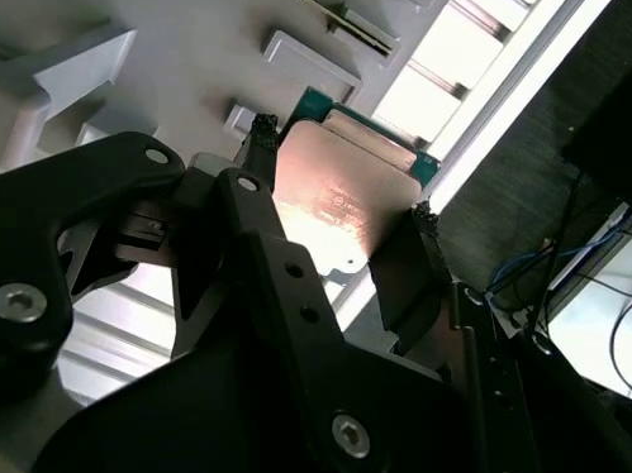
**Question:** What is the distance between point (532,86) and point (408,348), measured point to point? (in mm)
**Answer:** 246 mm

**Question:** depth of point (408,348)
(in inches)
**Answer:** 5.0 in

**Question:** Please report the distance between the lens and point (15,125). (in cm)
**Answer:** 15.7 cm

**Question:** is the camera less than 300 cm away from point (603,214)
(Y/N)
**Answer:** Y

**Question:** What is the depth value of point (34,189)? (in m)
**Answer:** 0.080 m

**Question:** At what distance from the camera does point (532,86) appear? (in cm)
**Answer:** 31.1 cm

